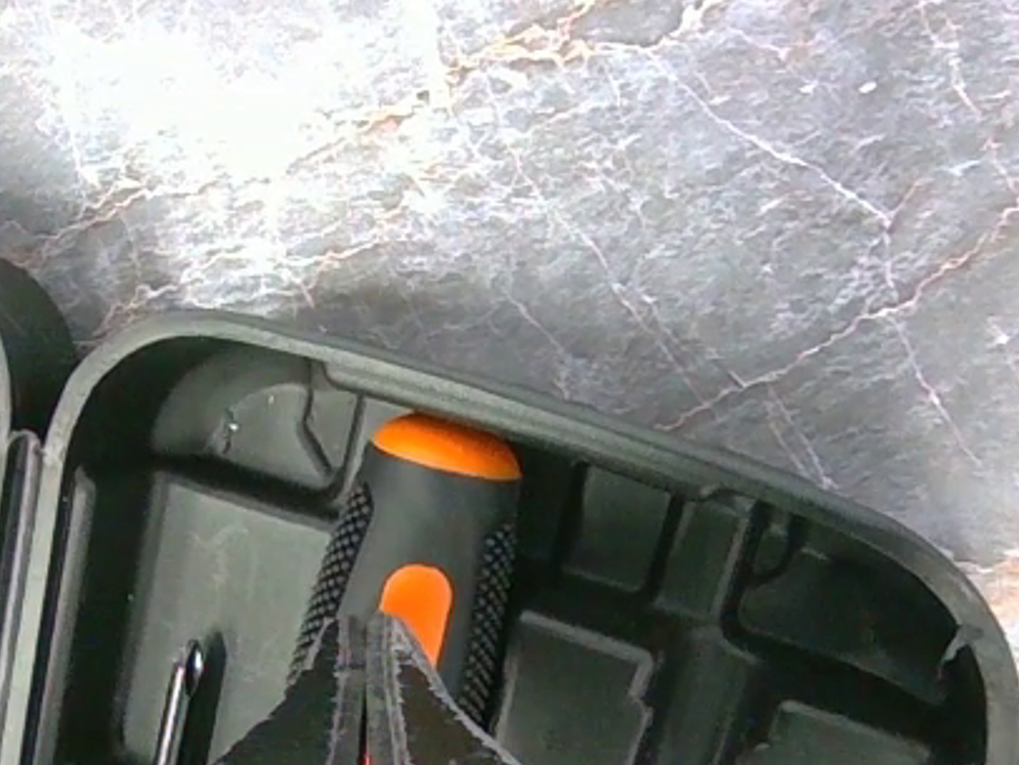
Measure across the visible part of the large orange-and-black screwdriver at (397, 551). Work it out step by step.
True size ≈ 2.6 cm
Endpoints: (332, 533), (508, 583)
Size in the image = √((508 − 332)² + (583 − 533)²) = 183 px
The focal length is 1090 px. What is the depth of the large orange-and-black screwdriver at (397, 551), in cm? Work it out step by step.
Depth = focal length × true size ÷ size in the image = 1090 × 2.6 ÷ 183 = 15.5 cm
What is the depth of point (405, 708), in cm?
10.8
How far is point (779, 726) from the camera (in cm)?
14.5
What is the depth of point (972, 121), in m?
0.15
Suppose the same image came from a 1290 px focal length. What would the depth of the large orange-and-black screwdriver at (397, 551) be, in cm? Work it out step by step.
Depth = focal length × true size ÷ size in the image = 1290 × 2.6 ÷ 183 = 18.3 cm
